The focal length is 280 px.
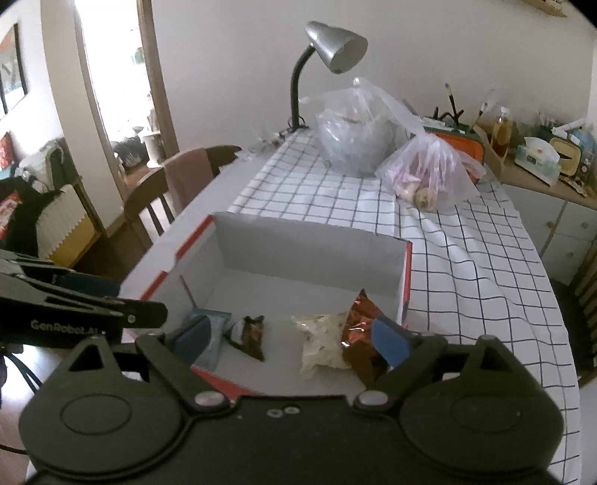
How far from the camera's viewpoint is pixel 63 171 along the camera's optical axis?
1.347m

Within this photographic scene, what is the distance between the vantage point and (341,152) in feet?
2.135

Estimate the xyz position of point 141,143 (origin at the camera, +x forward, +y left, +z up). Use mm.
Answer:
(2841, 1856, 1354)

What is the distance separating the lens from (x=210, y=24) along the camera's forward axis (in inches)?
30.38

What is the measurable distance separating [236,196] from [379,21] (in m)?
0.775

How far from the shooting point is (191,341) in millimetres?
107

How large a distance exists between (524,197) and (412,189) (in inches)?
17.44

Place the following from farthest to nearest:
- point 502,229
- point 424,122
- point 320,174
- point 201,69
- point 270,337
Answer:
point 201,69, point 320,174, point 424,122, point 502,229, point 270,337

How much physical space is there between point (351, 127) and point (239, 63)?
2.017 ft

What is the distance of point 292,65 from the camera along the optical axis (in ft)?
2.762

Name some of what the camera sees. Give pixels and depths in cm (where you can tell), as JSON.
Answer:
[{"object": "blue-grey packet", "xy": [214, 335]}, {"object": "cream wrapper", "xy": [322, 343], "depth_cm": 29.6}, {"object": "dark triangular snack", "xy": [249, 331], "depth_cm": 31.8}, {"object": "red-brown foil bag", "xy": [360, 328], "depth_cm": 29.2}]

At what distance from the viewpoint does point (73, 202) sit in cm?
138.3

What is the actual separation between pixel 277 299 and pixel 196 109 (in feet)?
3.368

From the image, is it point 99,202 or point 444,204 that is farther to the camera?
point 99,202

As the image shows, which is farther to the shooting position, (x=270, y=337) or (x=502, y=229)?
(x=502, y=229)

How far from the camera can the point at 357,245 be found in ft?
1.140

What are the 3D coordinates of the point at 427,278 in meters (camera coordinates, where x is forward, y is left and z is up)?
(0.405, -0.211, -0.039)

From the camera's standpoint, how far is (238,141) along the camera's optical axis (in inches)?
43.61
